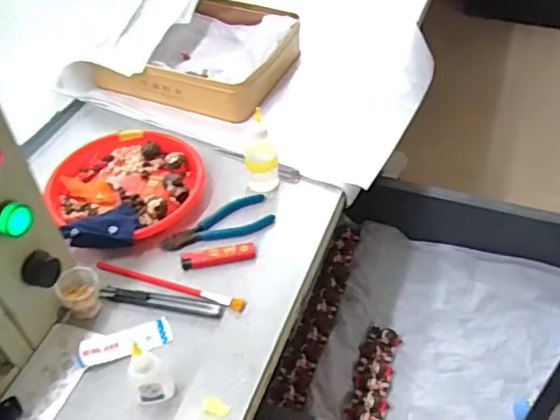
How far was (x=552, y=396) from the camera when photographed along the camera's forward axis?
49.8 centimetres

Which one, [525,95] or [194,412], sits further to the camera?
[525,95]

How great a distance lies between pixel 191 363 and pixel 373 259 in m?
0.409

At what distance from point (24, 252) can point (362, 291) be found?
479mm

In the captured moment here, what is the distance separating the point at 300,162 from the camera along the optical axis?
67.4 centimetres

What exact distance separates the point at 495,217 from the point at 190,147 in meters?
0.441

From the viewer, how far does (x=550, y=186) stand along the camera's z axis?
5.535ft

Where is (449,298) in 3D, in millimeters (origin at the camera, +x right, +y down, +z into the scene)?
(248, 130, 814)

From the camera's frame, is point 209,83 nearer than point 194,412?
No

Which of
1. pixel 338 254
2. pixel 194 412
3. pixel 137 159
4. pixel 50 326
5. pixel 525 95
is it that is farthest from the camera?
pixel 525 95

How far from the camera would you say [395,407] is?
69.8 centimetres

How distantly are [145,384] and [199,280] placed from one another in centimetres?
13.6

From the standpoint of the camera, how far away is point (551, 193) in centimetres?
166.8

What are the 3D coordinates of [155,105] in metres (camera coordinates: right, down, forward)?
(-0.169, -0.142, 0.755)

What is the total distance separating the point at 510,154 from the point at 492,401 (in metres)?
1.241

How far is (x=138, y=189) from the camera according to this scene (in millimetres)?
656

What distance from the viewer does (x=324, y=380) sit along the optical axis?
27.60 inches

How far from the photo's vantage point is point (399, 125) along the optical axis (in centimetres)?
75.0

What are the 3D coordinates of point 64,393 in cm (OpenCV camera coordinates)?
(-18.9, 16.0, 48.7)

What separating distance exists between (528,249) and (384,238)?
0.684ft

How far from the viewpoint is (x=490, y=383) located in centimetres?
73.2

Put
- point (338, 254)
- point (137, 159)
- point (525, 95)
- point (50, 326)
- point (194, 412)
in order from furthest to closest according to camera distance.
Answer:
point (525, 95) > point (338, 254) > point (137, 159) > point (50, 326) > point (194, 412)

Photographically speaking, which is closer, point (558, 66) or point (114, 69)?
point (114, 69)
